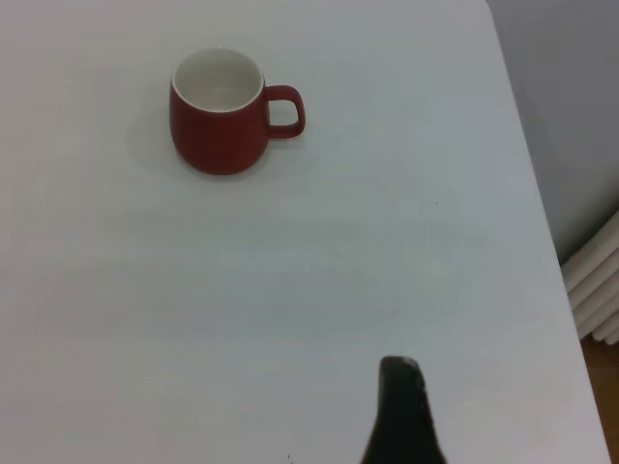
the red cup at (221,116) to the white radiator at (595,290) dist: 90.5cm
viewer distance to point (255,192): 54.4cm
the white radiator at (595,290) distance to camera: 111.8cm
the red cup at (221,116) depth value: 48.5cm
